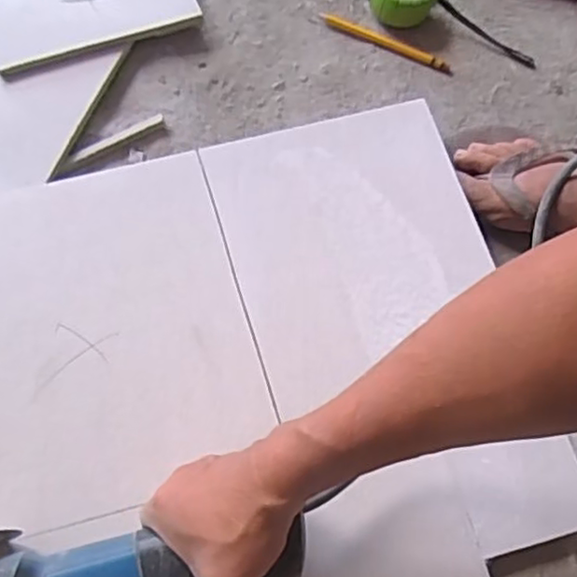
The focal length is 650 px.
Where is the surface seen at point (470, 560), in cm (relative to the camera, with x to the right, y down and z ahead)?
(13.4, 20.2, 46.8)

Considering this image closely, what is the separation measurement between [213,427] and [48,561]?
0.155 m

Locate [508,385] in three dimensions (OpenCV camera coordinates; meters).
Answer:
(0.105, 0.048, 0.314)

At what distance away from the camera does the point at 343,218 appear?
1.884 ft

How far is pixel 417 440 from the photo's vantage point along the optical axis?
0.346m

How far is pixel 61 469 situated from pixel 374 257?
1.007 feet

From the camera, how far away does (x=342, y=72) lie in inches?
26.83

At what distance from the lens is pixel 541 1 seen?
739mm

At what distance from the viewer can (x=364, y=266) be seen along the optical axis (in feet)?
1.832

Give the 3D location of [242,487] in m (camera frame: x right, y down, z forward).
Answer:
(-0.027, 0.118, 0.371)

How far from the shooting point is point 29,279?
52.4 cm

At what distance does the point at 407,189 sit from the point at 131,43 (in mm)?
303

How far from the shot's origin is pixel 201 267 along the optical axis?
54.4 cm

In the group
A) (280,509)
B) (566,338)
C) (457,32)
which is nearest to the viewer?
(566,338)

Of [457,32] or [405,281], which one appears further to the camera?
[457,32]

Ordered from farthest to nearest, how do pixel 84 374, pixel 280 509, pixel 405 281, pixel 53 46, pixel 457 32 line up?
1. pixel 457 32
2. pixel 53 46
3. pixel 405 281
4. pixel 84 374
5. pixel 280 509

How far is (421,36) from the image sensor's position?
0.697 meters

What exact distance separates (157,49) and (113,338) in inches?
12.19

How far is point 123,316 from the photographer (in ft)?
1.714

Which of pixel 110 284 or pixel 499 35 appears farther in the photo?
pixel 499 35

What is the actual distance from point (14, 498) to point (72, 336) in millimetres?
131

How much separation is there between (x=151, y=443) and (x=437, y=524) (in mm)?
225

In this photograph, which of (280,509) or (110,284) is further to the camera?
(110,284)
